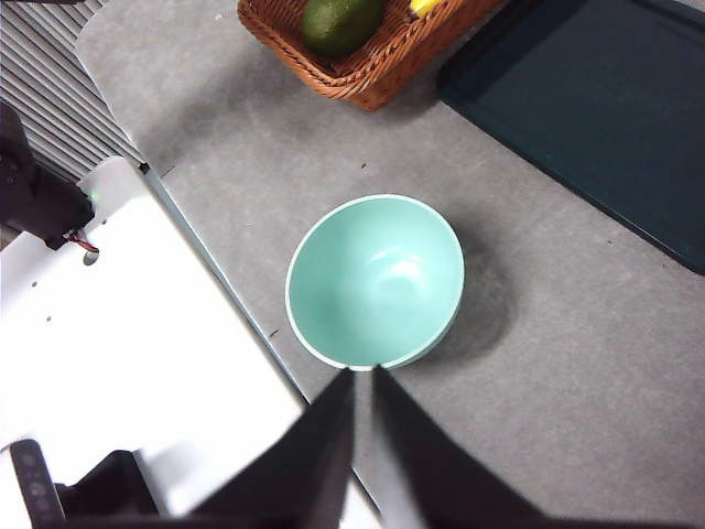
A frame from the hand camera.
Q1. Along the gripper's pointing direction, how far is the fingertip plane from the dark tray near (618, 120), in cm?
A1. approximately 26.7 cm

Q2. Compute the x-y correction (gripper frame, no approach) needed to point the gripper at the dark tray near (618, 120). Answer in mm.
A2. right 185 mm, up 38 mm

